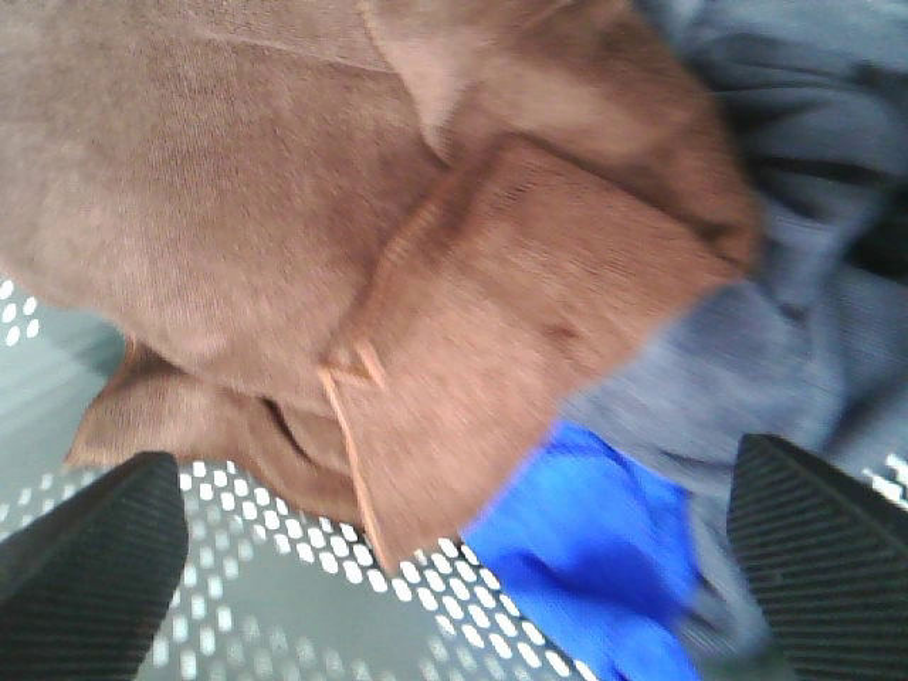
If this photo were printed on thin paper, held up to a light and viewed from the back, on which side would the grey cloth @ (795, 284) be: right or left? left
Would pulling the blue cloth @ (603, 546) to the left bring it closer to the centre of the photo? yes
